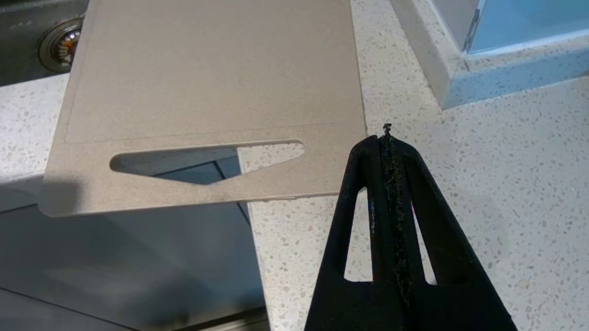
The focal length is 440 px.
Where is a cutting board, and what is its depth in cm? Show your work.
Location: (216, 66)
Edge pixels: (72, 70), (354, 48)
Size in pixels = √((354 − 72)² + (70 − 48)²) = 283 px
Physical size ≈ 24.5 cm
Distance = focal length × physical size ÷ size in pixels = 440 × 24.5 ÷ 283 = 38.1 cm
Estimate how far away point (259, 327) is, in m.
1.036
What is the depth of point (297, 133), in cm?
34.1
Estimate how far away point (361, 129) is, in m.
0.340
